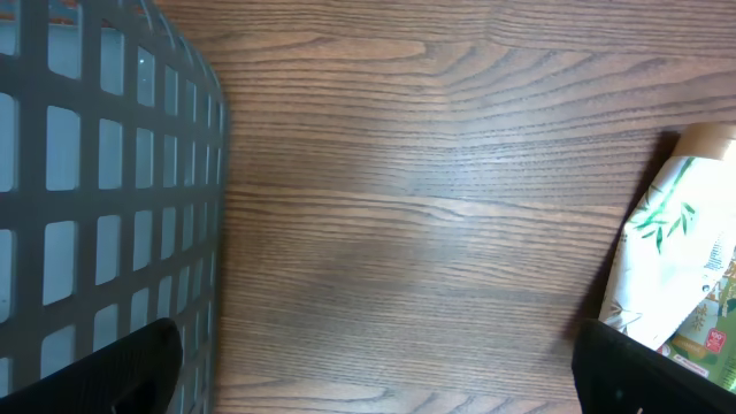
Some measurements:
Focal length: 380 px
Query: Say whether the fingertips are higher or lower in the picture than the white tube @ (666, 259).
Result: Lower
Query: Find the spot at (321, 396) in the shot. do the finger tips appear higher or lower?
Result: Higher
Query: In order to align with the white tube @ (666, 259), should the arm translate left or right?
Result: Right
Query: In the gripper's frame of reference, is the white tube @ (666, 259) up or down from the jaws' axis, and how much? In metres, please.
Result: Down 0.076 metres
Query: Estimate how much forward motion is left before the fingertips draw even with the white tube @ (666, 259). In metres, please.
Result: Roughly 0.151 metres
